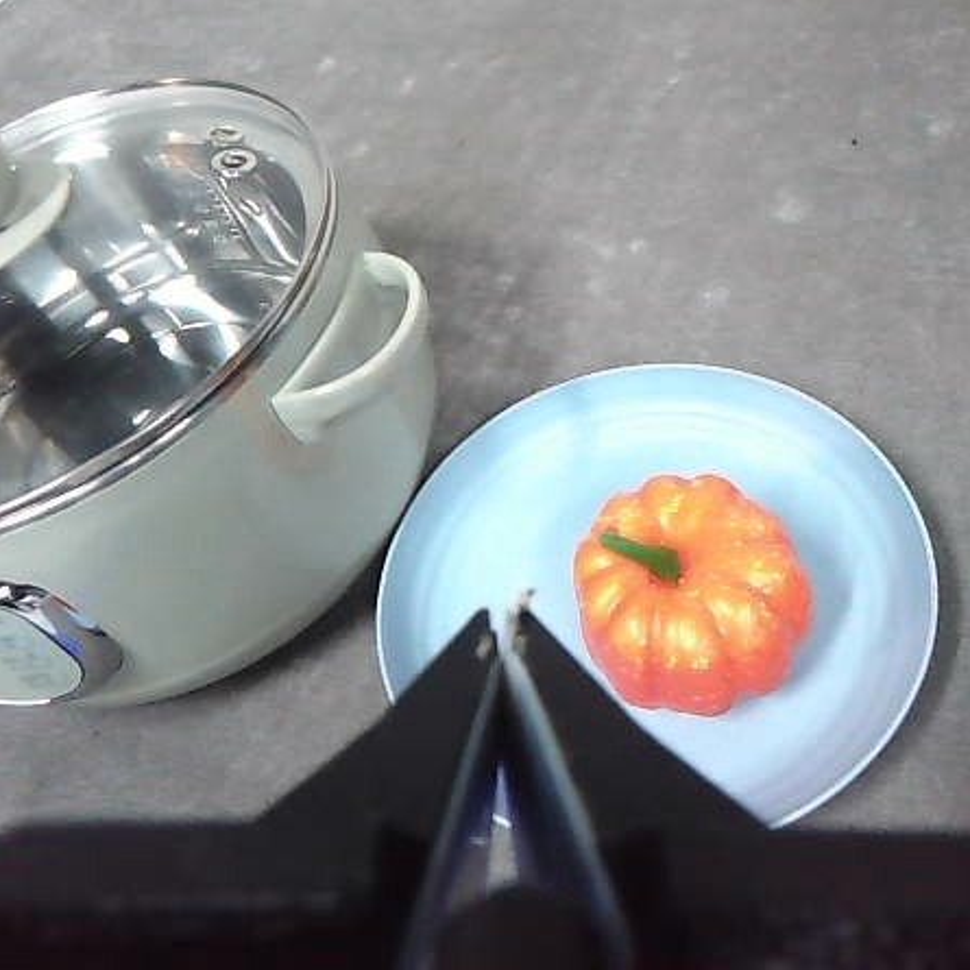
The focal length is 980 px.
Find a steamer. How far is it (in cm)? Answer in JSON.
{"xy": [203, 513], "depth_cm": 32.2}
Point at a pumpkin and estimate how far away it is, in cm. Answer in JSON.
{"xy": [696, 589], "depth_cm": 31.2}
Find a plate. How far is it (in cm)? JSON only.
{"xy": [857, 556], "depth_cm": 35.9}
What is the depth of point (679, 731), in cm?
34.0
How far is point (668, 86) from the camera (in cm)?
57.3
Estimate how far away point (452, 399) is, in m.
0.47
